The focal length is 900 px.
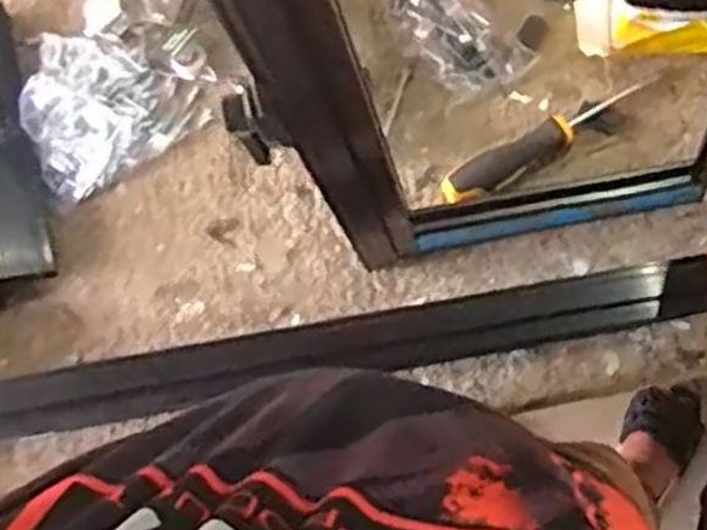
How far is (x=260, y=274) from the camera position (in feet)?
2.371

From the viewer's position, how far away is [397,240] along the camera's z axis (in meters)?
0.669

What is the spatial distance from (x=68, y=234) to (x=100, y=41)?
161mm

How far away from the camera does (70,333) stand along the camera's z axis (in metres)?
0.730

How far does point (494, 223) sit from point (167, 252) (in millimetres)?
258

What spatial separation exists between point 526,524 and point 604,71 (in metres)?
0.447

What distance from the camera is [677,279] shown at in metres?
0.631

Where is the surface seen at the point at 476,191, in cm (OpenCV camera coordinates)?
(9.5, -5.6, 67.9)

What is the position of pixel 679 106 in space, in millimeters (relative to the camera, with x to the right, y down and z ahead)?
(262, -128, 686)

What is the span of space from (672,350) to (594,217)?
4.65 inches

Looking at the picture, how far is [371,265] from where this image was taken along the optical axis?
0.704 metres

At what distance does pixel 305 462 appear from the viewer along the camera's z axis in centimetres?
37.1

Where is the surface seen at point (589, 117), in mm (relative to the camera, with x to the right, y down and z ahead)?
(189, -118, 697)

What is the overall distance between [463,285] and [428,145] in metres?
0.118

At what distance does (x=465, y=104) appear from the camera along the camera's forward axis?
71.8cm

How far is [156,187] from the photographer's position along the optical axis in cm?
75.3

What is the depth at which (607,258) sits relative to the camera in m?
0.675

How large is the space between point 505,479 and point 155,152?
457 millimetres
